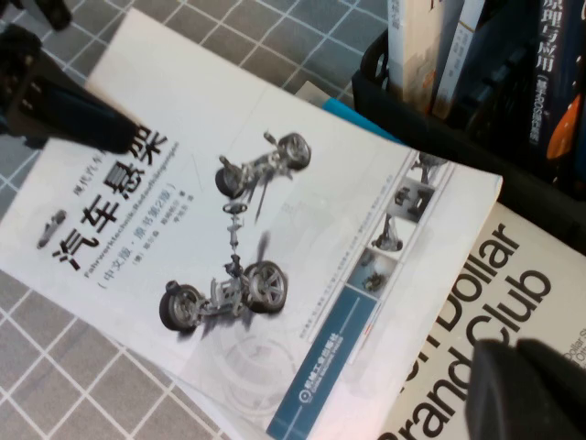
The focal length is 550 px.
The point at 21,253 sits 35 centimeters from the camera.
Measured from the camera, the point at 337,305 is 31 centimeters away.
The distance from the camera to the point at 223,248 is 33 centimeters.
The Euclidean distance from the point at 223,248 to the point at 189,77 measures 12 centimeters.
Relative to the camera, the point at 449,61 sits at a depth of 38 centimeters.
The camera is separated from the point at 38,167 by 36 centimeters.
